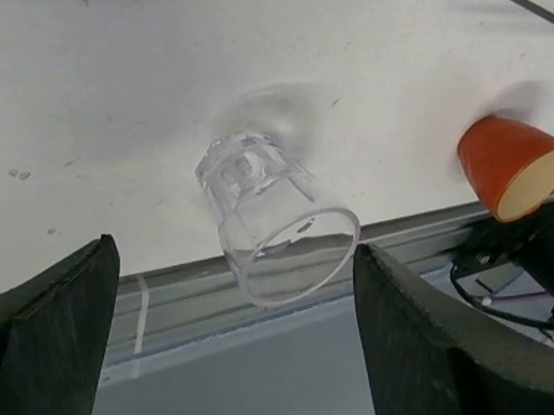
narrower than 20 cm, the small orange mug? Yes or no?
Yes

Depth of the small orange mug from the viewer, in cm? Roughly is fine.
~36 cm

